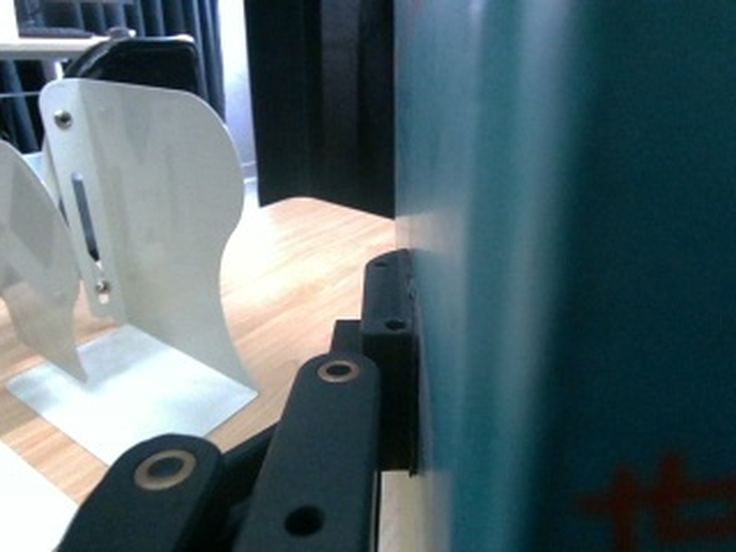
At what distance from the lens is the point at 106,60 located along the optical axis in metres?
0.787

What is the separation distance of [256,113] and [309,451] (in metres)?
1.573

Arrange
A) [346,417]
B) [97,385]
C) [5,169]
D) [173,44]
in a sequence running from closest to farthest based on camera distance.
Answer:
[346,417]
[5,169]
[97,385]
[173,44]

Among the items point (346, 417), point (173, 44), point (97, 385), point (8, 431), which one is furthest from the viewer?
point (173, 44)

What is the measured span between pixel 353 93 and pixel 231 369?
1.332 metres

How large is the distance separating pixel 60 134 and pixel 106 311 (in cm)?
12.5

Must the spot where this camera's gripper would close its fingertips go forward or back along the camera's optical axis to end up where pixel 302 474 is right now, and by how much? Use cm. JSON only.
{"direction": "back", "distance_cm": 5.2}

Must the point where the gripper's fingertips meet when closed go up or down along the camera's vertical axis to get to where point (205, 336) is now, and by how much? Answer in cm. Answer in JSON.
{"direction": "down", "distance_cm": 3.2}

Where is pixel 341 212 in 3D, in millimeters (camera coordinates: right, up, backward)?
(-32, 77, -606)

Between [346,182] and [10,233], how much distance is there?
1.347m

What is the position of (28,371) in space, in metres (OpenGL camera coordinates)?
(-0.217, -0.061, -0.324)

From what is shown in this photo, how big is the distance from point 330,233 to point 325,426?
0.488 metres

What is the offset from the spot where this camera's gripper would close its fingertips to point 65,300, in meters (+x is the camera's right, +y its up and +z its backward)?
(-0.166, -0.006, -0.142)

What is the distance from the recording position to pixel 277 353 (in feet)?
1.149

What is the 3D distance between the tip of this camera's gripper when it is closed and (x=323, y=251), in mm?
398

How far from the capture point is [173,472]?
0.067 metres

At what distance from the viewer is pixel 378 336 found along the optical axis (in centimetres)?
9.1

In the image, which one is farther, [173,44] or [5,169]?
[173,44]

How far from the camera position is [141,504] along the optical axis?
0.058 m

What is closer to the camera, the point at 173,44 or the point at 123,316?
the point at 123,316

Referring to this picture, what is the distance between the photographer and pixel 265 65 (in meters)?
1.412

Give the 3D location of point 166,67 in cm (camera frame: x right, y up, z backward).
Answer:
(-36.9, 38.3, -92.3)

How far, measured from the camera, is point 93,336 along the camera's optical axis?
35.8 cm

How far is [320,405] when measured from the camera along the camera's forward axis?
0.073 meters

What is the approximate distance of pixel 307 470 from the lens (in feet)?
0.199

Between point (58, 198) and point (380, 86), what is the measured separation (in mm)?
1242

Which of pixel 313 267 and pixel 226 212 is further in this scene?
pixel 313 267
